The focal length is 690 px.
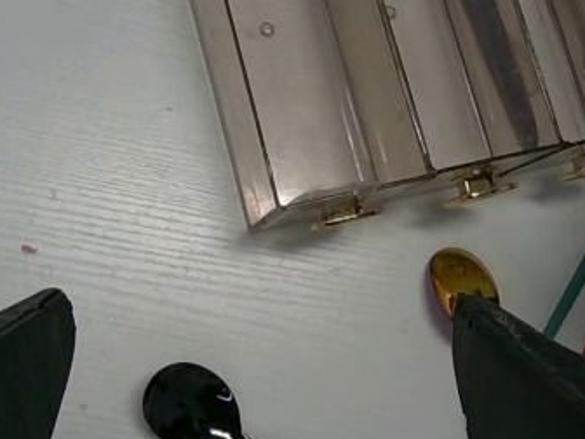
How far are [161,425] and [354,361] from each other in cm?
10.8

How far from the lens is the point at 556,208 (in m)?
0.421

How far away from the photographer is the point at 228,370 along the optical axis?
34.6 centimetres

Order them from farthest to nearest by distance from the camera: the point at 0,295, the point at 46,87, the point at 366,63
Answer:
the point at 366,63 → the point at 46,87 → the point at 0,295

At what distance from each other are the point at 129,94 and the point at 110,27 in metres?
0.039

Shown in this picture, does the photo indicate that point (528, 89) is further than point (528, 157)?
Yes

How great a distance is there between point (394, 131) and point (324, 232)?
0.216 feet

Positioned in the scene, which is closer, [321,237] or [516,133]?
[321,237]

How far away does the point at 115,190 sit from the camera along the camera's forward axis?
1.138 ft

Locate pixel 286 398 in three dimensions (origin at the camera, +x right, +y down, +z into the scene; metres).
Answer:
(-0.003, 0.092, 0.351)

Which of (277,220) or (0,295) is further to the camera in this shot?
(277,220)

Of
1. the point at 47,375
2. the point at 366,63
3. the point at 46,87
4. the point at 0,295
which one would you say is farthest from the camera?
the point at 366,63

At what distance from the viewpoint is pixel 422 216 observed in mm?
394

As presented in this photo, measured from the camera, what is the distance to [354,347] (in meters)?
0.367

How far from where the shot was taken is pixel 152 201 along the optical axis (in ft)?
1.151

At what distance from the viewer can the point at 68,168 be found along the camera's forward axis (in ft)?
1.123

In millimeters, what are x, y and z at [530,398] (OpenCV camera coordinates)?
(36, 27, 102)

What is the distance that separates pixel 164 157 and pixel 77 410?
13.3 cm

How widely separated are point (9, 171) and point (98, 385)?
11.3cm

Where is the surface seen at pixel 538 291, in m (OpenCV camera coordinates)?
(0.146, 0.043, 0.406)

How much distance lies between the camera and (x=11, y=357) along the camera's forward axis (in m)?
0.114

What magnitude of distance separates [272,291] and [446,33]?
194 millimetres

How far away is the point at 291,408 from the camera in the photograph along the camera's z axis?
13.81 inches
